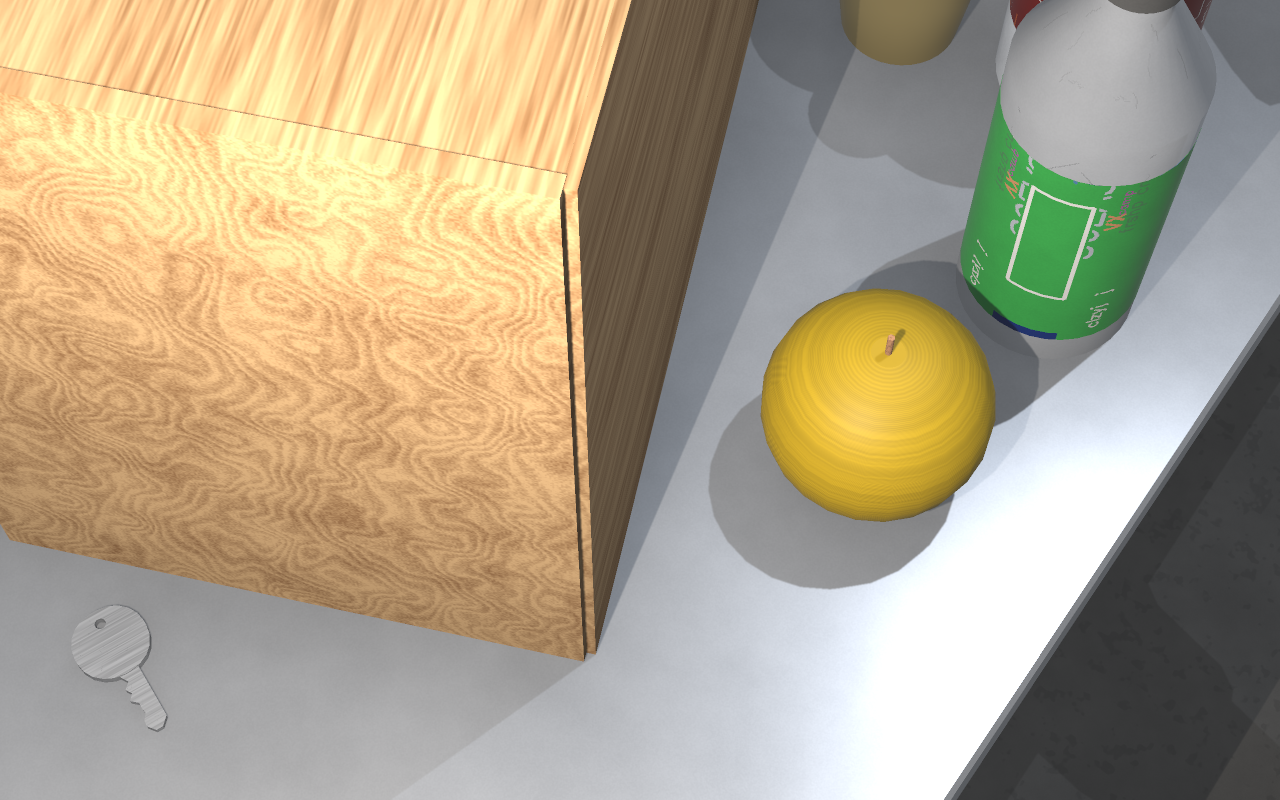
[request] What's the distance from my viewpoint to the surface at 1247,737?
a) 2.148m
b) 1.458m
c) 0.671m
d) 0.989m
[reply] b) 1.458m
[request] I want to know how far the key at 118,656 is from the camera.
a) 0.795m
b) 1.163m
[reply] a) 0.795m
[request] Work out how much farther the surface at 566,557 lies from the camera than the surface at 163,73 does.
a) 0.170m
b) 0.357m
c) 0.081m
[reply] a) 0.170m
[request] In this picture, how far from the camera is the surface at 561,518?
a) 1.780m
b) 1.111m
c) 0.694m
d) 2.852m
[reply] c) 0.694m
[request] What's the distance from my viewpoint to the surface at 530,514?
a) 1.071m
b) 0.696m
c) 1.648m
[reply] b) 0.696m
